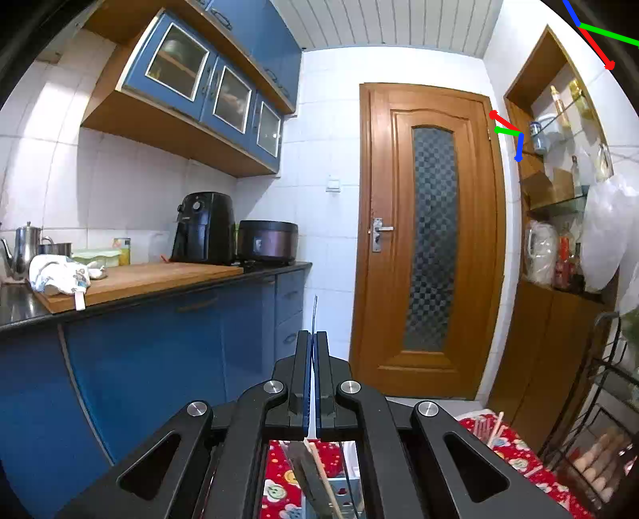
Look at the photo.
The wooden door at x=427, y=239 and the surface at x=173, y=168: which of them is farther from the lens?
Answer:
wooden door at x=427, y=239
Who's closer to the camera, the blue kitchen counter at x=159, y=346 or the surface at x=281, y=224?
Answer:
blue kitchen counter at x=159, y=346
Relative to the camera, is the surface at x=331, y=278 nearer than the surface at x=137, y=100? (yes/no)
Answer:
no
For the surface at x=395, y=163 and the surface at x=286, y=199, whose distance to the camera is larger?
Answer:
surface at x=286, y=199
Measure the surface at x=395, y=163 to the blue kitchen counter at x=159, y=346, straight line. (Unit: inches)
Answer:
52
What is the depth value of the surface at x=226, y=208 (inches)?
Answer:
36
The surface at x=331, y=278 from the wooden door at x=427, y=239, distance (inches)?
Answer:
23
